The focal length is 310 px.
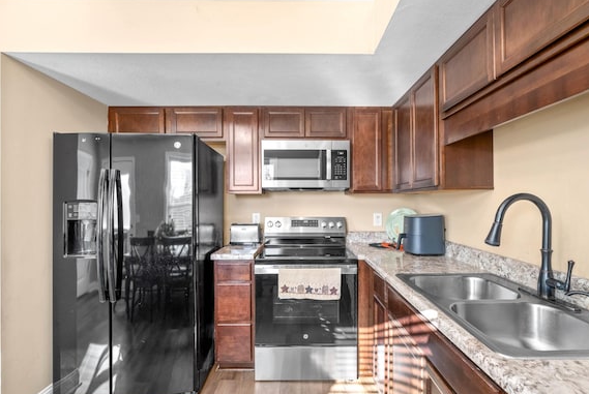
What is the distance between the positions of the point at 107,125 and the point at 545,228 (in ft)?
10.0

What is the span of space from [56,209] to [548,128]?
2740 millimetres

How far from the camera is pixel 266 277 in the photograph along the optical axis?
2.27 meters

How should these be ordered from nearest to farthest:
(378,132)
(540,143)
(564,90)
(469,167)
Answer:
(564,90), (540,143), (469,167), (378,132)

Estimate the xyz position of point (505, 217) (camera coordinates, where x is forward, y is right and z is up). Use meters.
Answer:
(1.59, 1.11, -0.11)

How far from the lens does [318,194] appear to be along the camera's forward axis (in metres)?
2.99

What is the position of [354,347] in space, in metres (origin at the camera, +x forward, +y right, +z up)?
(2.25, 0.44, -1.09)

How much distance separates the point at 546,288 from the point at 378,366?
1.20 m

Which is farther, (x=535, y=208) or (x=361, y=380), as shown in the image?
(x=361, y=380)

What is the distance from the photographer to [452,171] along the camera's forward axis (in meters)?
1.74

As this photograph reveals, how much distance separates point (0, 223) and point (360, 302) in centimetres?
225

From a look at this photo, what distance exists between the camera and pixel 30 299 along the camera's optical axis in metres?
1.93

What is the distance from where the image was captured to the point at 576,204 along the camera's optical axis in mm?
1180

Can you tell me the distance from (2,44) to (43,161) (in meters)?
0.67

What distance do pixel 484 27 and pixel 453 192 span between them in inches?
47.5

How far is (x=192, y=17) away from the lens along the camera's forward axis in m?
1.74

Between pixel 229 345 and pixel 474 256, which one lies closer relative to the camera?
pixel 474 256

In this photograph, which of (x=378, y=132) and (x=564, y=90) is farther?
(x=378, y=132)

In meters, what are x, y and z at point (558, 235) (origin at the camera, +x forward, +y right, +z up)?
(1.26, 1.11, -0.16)

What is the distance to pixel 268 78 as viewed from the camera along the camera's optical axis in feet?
6.77

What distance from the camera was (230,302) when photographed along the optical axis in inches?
92.6

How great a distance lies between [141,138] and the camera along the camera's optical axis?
6.56 ft

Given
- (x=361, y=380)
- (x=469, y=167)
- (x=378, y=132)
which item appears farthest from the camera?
(x=378, y=132)
